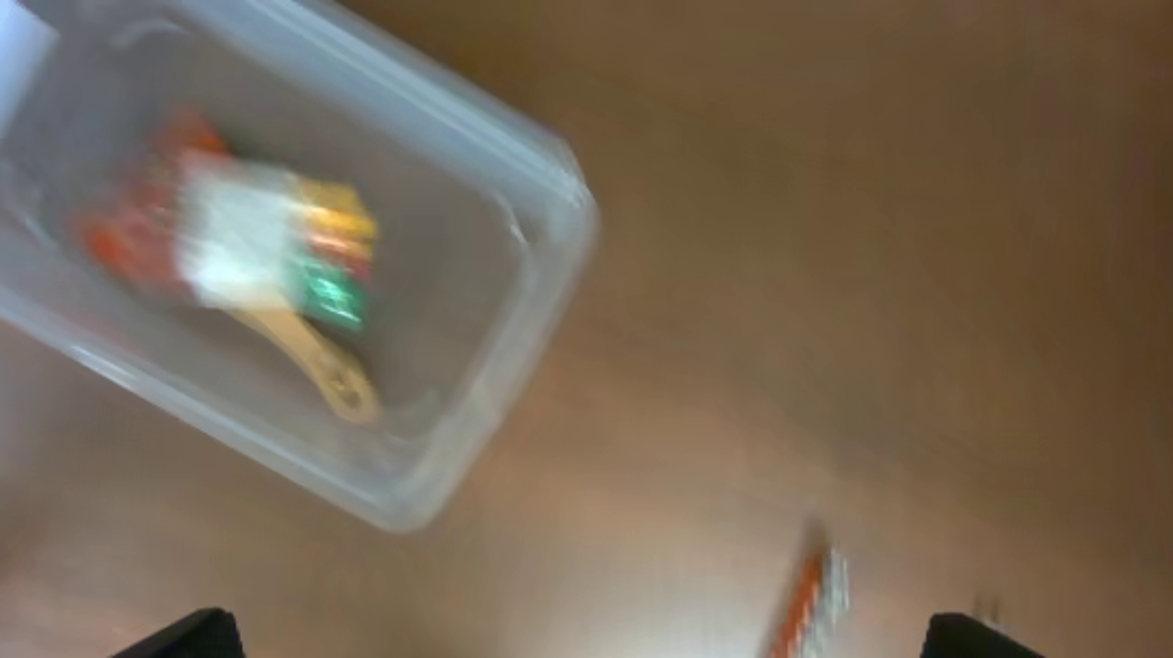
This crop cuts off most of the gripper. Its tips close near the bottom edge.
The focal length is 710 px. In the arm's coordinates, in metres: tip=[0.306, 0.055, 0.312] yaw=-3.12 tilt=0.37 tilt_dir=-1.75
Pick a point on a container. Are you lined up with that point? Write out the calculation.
Container: pixel (304, 83)
Where the gripper would land: (533, 412)
Offset right in the picture ≈ -0.130 m
Offset up in the picture ≈ 0.186 m
Picture right, in the arm's axes = (cos(yaw), sin(yaw)) = (cos(-3.12), sin(-3.12)) = (-1.000, -0.022)
Picture up, in the arm's axes = (-sin(yaw), cos(yaw)) = (0.022, -1.000)
Move = offset right × picture right + offset up × picture up = -0.130 × (-1.000, -0.022) + 0.186 × (0.022, -1.000) = (0.134, -0.183) m
Target = tip + move = (0.306, 0.055) + (0.134, -0.183) = (0.440, -0.128) m
Distance to move = √(0.134² + (-0.183)²) = 0.227 m
Lined up (within 0.02 m)? 0.227 ≥ 0.02, so no
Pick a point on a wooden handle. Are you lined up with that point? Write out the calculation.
Wooden handle: pixel (332, 369)
Where the gripper would land: (533, 412)
Offset right in the picture ≈ -0.115 m
Offset up in the picture ≈ 0.024 m
Picture right, in the arm's axes = (cos(yaw), sin(yaw)) = (cos(-3.12), sin(-3.12)) = (-1.000, -0.022)
Picture up, in the arm's axes = (-sin(yaw), cos(yaw)) = (0.022, -1.000)
Move = offset right × picture right + offset up × picture up = -0.115 × (-1.000, -0.022) + 0.024 × (0.022, -1.000) = (0.116, -0.021) m
Target = tip + move = (0.306, 0.055) + (0.116, -0.021) = (0.422, 0.034) m
Distance to move = √(0.116² + (-0.021)²) = 0.118 m
Lined up (within 0.02 m)? 0.118 ≥ 0.02, so no
